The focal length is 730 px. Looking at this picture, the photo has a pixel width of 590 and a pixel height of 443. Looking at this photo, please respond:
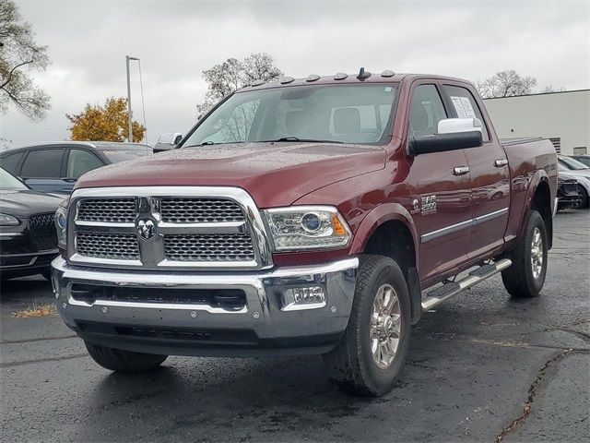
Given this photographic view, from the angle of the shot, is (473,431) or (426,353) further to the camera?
(426,353)

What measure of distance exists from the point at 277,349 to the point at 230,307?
1.13 feet

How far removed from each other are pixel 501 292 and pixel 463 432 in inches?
159

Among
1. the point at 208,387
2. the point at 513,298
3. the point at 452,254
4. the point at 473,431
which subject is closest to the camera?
the point at 473,431

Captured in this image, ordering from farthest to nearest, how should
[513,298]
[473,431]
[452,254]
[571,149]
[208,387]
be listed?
[571,149]
[513,298]
[452,254]
[208,387]
[473,431]

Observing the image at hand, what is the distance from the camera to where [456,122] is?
4738 mm

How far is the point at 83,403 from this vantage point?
14.1ft

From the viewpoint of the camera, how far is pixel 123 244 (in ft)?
13.1

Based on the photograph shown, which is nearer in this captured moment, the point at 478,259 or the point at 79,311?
the point at 79,311

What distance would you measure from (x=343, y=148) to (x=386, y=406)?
1574 mm

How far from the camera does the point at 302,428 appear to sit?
12.4 feet

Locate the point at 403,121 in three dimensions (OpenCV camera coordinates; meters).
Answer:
(0.73, -0.67, 4.93)

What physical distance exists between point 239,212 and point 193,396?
132 cm

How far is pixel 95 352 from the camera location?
4.70 m

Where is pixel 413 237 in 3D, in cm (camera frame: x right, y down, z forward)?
(75, 10, 461)

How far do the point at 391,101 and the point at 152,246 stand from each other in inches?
83.6

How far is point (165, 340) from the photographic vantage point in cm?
387

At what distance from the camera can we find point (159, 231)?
380 centimetres

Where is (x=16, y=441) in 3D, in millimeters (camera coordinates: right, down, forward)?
(-1428, 1126, 3752)

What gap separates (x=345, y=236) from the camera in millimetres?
3809

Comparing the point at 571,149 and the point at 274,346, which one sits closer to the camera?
the point at 274,346

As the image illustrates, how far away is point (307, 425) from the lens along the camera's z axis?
3.82 meters

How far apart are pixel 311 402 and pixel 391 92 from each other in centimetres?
226
